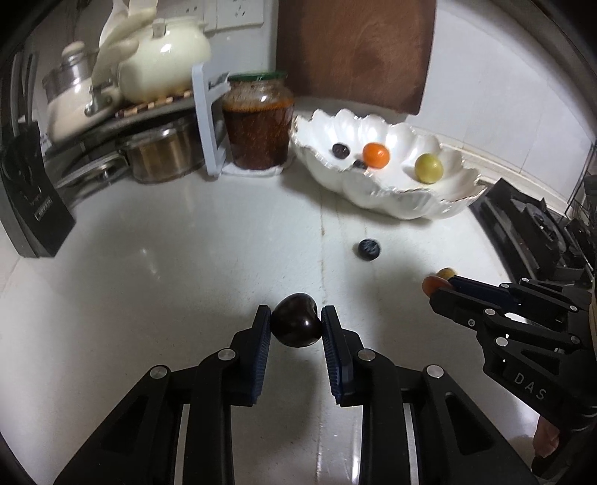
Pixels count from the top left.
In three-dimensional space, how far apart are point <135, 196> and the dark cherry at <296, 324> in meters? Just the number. 0.336
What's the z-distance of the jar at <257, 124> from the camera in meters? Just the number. 0.260
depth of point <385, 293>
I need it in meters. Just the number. 0.191
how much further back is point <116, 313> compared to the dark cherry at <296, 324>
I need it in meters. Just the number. 0.054
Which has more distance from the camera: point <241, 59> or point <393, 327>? point <241, 59>
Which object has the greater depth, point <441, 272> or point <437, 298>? point <441, 272>
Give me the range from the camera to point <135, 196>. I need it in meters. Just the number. 0.290
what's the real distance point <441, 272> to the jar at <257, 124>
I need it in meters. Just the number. 0.274
